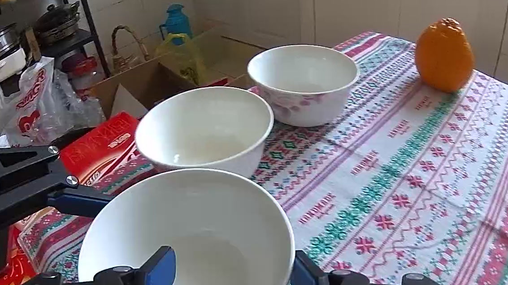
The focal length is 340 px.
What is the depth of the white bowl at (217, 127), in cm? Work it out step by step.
Real size ≈ 10.9 cm
Edges: (140, 122), (267, 134)
Size in the image = √((267 − 140)² + (134 − 122)²) = 128 px
Distance = focal length × real size ÷ size in the image = 340 × 10.9 ÷ 128 = 29.0 cm
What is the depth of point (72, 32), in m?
1.24
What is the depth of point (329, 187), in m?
0.27
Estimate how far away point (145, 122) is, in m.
0.28
